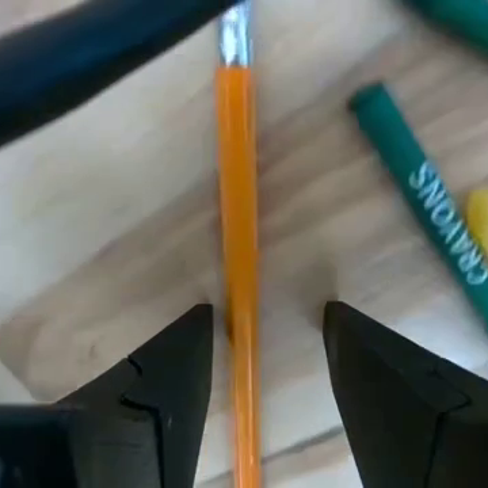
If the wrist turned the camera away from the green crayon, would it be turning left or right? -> left
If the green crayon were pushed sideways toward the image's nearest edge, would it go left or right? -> right
